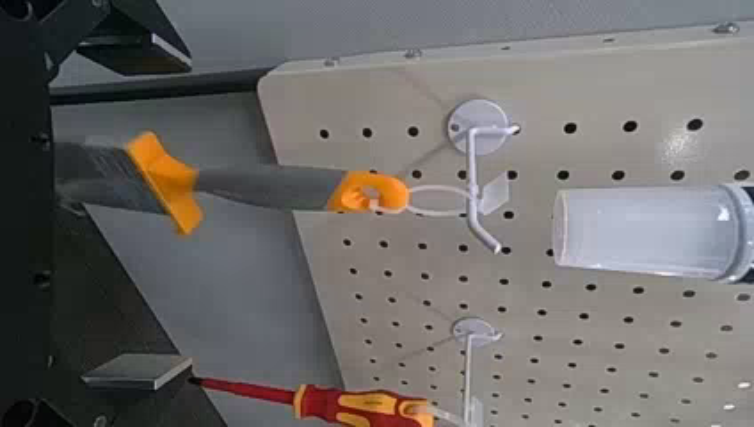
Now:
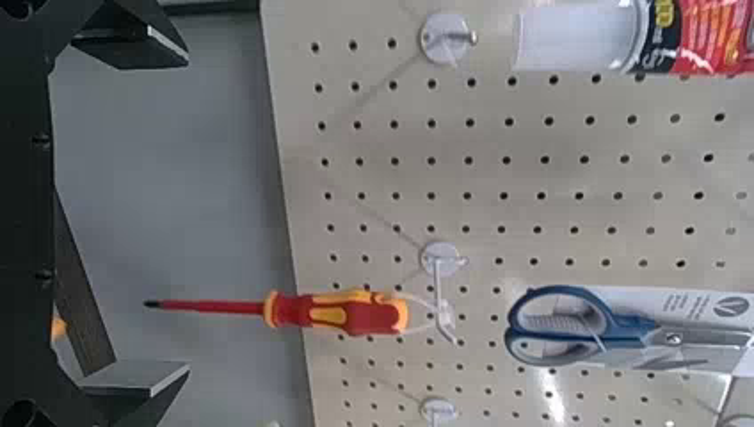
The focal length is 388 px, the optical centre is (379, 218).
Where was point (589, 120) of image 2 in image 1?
hidden
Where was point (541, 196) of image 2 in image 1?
[591, 287]
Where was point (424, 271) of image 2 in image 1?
[456, 339]
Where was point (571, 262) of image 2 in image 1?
[622, 346]
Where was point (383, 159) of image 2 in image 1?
[409, 243]
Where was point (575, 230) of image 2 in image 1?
[629, 320]
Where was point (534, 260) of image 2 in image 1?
[578, 341]
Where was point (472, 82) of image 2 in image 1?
[512, 174]
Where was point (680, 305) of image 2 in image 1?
out of view
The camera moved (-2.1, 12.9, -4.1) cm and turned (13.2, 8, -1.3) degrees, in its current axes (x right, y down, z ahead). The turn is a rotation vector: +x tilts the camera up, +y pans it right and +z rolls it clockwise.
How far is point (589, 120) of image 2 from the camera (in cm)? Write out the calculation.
Match in image 1: hidden, so can't triangulate
Estimated depth: about 28.0 cm
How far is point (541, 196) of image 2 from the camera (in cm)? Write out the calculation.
Match in image 1: (591, 287)
Lens distortion: small
Without the rotation = (591, 287) rotated by (-13.2, -8, 1.3) degrees = (534, 381)
Disparity in y = 381 - 196 = 185 px
Pixels from centre = 381 - 218 = 163 px
Depth = (focal length * move down - pixels from centre * move ahead) / disparity = (388 * 12.9 - 163 * (-4.1)) / 185 = (5005.2 - (-668.3)) / 185 = 5673.5 / 185 = 30.7 cm
